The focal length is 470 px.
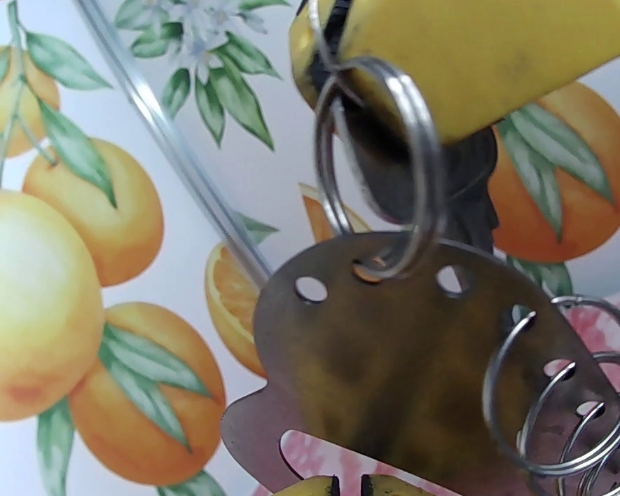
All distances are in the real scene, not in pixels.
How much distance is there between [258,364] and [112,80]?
565 mm

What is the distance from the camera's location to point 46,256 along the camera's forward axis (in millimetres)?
580

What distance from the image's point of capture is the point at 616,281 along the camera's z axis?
0.58 meters

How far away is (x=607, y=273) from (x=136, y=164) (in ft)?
2.47

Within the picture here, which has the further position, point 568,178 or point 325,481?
point 568,178

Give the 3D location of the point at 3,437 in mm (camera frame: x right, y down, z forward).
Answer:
(-385, 227, 448)

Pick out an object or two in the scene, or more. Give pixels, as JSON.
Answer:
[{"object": "dark grey oblong metal keyring", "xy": [387, 375]}, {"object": "silvery split ring", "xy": [428, 136]}, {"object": "dark toothed key", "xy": [475, 196]}]

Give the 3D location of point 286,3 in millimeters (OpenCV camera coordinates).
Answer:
(-39, -345, 604)

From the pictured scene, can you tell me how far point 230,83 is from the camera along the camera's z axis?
708 mm

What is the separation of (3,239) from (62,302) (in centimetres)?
12.3

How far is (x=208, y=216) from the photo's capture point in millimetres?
825

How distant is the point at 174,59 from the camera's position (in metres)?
0.73

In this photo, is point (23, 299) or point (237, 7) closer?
point (23, 299)

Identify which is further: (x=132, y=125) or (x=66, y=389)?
(x=132, y=125)

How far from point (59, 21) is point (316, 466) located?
2.838 feet

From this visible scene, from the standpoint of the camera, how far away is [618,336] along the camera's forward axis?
0.47m

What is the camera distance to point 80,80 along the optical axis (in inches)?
27.48

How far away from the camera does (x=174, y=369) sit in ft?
2.22
